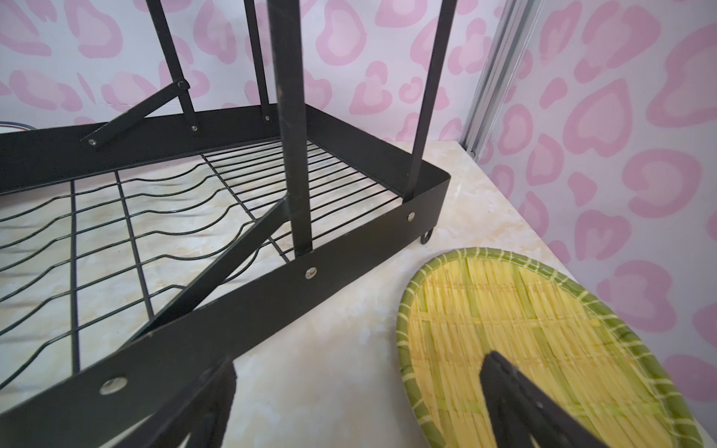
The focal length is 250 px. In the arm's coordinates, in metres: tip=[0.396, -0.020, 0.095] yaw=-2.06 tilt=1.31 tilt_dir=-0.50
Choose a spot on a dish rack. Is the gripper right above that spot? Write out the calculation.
Dish rack: pixel (188, 226)
Going straight down, the gripper lands at: (347, 428)
Gap right in the image ≈ -0.162 m
Gap up in the image ≈ 0.151 m
Image right, in the arm's axes = (cos(yaw), sin(yaw)) = (cos(-2.06), sin(-2.06)) = (-0.470, -0.883)
Image up, in the arm's axes = (-sin(yaw), cos(yaw)) = (0.883, -0.470)
Move = gap right * image right + gap up * image up = -0.162 * (-0.470, -0.883) + 0.151 * (0.883, -0.470) = (0.209, 0.072) m
Goal = tip + move = (0.396, -0.020) + (0.209, 0.072) = (0.605, 0.052) m
Length of the move = sqrt(0.209^2 + 0.072^2) = 0.221 m
Lined up (within 0.02 m)? 0.221 >= 0.02, so no
